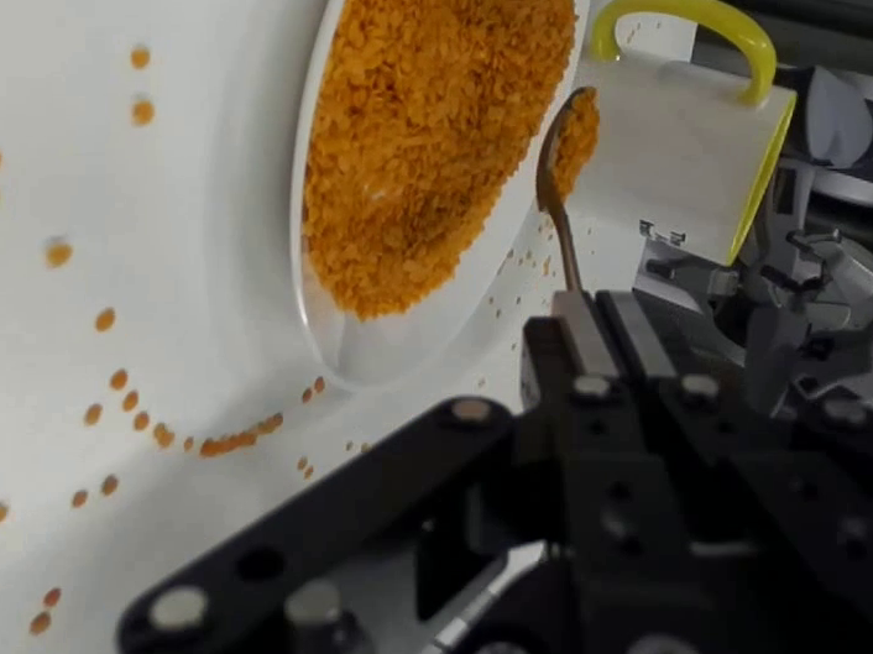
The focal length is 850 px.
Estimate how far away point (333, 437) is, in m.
0.288
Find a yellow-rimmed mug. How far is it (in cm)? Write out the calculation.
Pixel: (674, 178)
Opposite edges: (635, 226), (717, 1)
Size in the image = sqrt((717 - 635)^2 + (226 - 1)^2) = 239 px
Actual size ≈ 9.8 cm
Distance = focal length * actual size / size in the image = 850 * 9.8 / 239 = 34.9 cm
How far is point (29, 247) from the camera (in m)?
0.143
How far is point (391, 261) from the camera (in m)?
0.254
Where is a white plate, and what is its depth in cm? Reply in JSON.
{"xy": [372, 351], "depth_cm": 26.2}
